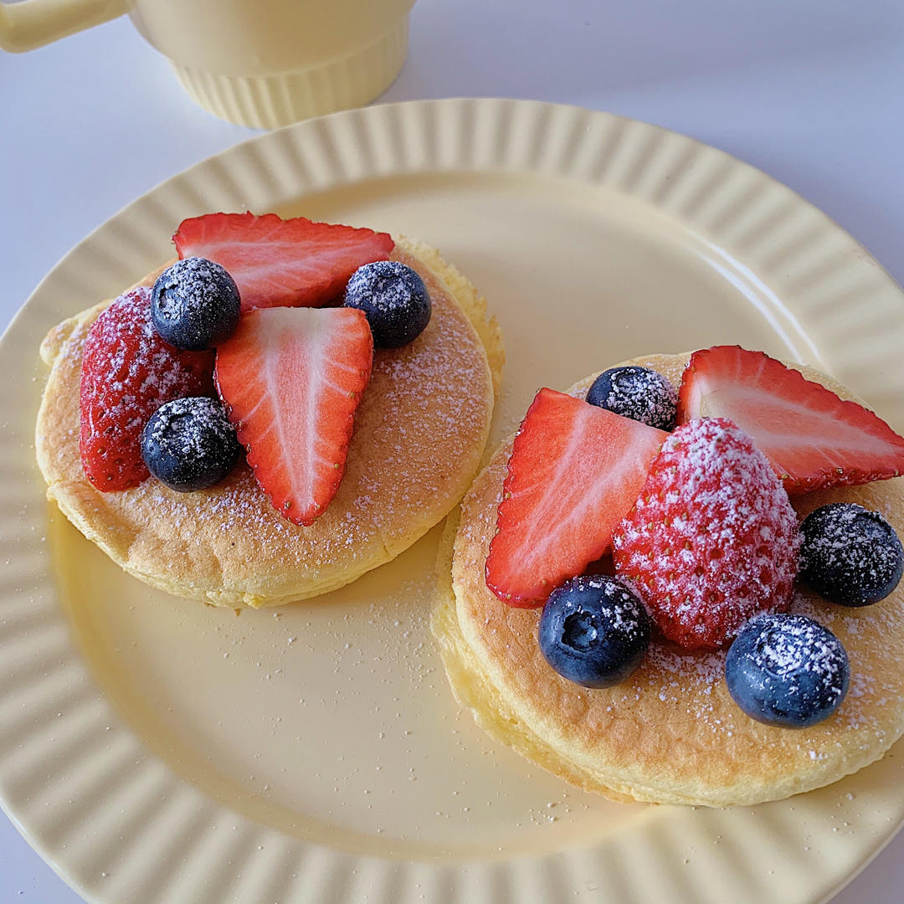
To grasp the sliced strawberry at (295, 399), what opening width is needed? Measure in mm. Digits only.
23
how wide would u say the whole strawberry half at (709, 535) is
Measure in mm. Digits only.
27
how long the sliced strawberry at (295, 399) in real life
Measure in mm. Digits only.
36
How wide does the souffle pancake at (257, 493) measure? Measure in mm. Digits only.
79
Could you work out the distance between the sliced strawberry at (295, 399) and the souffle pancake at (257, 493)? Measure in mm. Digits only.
18
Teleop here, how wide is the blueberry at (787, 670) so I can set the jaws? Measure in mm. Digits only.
18
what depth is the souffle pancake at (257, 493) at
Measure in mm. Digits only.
231
